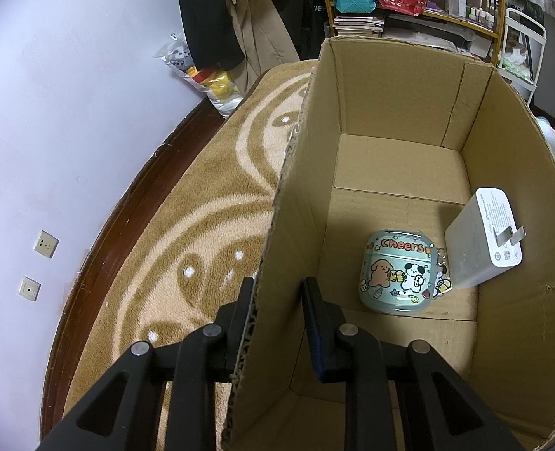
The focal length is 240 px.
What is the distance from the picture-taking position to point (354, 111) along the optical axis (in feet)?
0.644

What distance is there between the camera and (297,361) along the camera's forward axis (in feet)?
0.480

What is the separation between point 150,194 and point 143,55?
2.005ft

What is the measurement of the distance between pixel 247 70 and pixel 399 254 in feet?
3.148

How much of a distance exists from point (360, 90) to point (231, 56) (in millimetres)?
797

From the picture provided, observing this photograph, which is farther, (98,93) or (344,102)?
(98,93)

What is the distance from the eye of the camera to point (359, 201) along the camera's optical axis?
191 millimetres

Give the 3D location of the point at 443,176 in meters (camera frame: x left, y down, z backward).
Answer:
(-0.152, -0.045, -0.179)

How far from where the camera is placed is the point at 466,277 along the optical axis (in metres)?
0.124

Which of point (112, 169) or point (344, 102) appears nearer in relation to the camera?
point (344, 102)

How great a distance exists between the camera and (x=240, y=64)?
0.785 meters

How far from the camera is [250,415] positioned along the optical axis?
7.2 centimetres

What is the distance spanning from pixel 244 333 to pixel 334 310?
3.9 cm

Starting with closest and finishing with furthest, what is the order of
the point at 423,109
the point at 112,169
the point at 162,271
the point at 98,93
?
the point at 423,109 < the point at 162,271 < the point at 98,93 < the point at 112,169

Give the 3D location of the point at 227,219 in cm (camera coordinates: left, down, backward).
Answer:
(5.0, -0.6, -23.7)

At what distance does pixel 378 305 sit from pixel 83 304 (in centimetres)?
118.0

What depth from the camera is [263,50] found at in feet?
2.533

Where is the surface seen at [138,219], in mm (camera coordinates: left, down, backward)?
(598, -24, -915)

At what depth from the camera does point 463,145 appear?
178 mm

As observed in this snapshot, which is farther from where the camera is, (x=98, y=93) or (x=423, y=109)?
(x=98, y=93)

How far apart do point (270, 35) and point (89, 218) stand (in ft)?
3.324

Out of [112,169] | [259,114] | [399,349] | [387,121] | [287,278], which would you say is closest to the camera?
[399,349]

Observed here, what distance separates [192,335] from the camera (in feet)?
0.234
